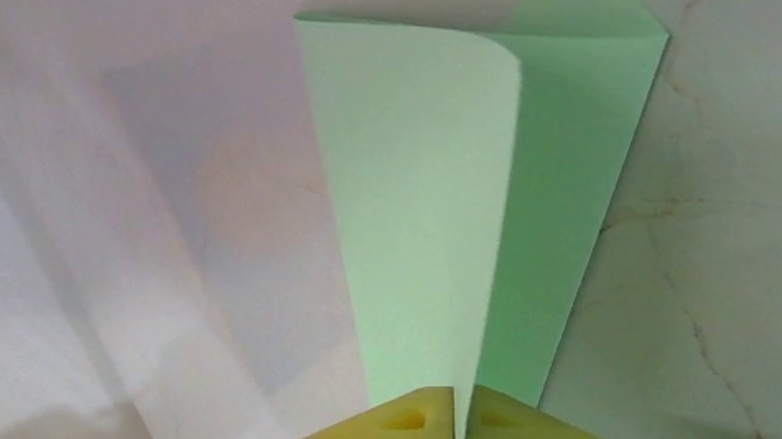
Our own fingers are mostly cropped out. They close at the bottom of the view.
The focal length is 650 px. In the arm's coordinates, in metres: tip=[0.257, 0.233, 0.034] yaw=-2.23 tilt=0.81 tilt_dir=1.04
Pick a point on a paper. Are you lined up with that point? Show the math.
Paper: at (466, 275)
Spot straight below the gripper: (548, 346)
Offset right in the image ≈ -0.019 m
Offset up in the image ≈ 0.004 m
Image right, in the arm's axes = (cos(yaw), sin(yaw)) = (cos(-2.23), sin(-2.23)) = (-0.612, -0.790)
Image up, in the arm's axes = (-sin(yaw), cos(yaw)) = (0.790, -0.612)
Move = offset right × image right + offset up × image up = -0.019 × (-0.612, -0.790) + 0.004 × (0.790, -0.612) = (0.015, 0.013) m
Goal = tip + move = (0.257, 0.233) + (0.015, 0.013) = (0.272, 0.246) m
Distance to move = √(0.015² + 0.013²) = 0.01985 m
Lined up (within 0.02 m)? 0.01985 < 0.02, so yes
